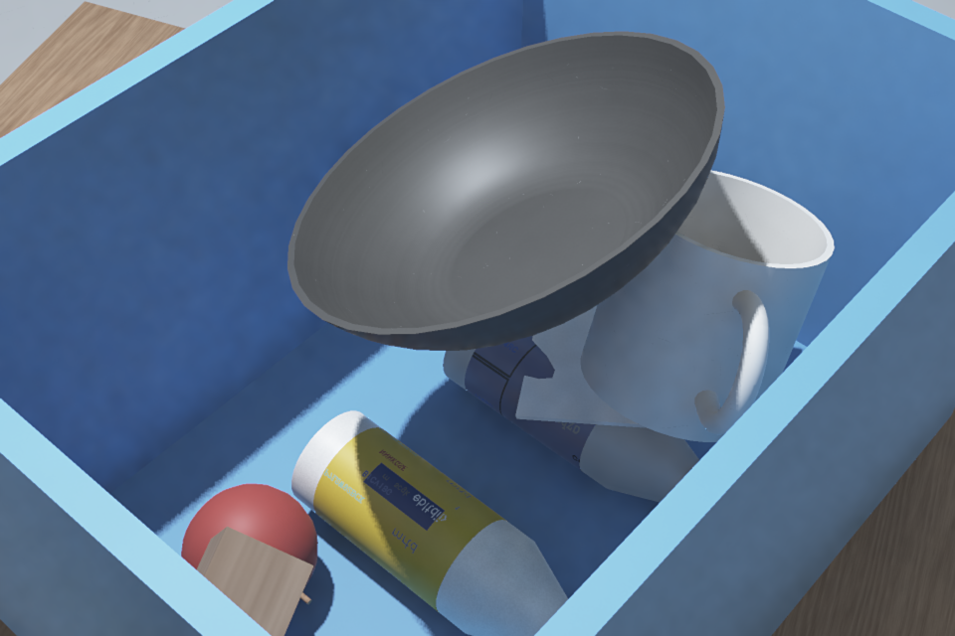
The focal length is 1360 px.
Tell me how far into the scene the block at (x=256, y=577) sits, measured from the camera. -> around 54.5 cm
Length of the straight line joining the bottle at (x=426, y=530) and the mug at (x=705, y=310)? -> around 16.0 cm
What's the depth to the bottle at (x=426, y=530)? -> around 60.2 cm
